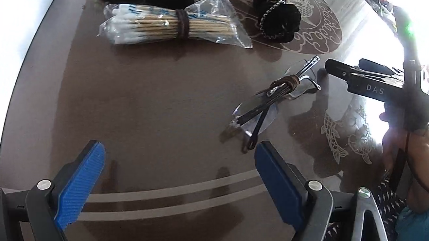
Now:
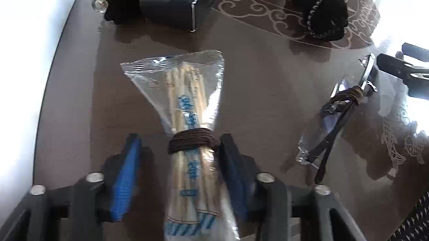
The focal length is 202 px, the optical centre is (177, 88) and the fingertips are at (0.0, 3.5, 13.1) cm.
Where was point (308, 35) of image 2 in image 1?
[260, 35]
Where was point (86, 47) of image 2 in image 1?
[68, 23]
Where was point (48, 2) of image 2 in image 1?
out of view
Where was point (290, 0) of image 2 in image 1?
[252, 6]
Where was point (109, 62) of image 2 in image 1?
[86, 34]
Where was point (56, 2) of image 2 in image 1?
out of view
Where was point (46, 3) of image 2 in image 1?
out of view
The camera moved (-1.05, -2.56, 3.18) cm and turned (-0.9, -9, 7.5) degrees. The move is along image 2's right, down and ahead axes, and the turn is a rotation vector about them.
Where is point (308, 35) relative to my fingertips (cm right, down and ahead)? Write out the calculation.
Same point in image 1: (260, 35)
Lens distortion: too large to triangulate
Depth ≈ 17.0 cm
Right of the camera ≈ 13.4 cm
Down from the camera ≈ -5.4 cm
From the fingertips = (right, down, depth) - fingertips = (13.4, -5.4, 17.0) - (0.0, 3.5, 13.1) = (13.4, -8.9, 3.9) cm
Would the fingertips close on that exact spot? no
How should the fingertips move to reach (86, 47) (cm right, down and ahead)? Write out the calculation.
Same point in image 1: (68, 23)
Lens distortion: too large to triangulate
Depth ≈ 19.2 cm
Right of the camera ≈ -9.5 cm
Down from the camera ≈ -4.3 cm
From the fingertips = (right, down, depth) - fingertips = (-9.5, -4.3, 19.2) - (0.0, 3.5, 13.1) = (-9.5, -7.8, 6.1) cm
Would the fingertips close on that exact spot? no
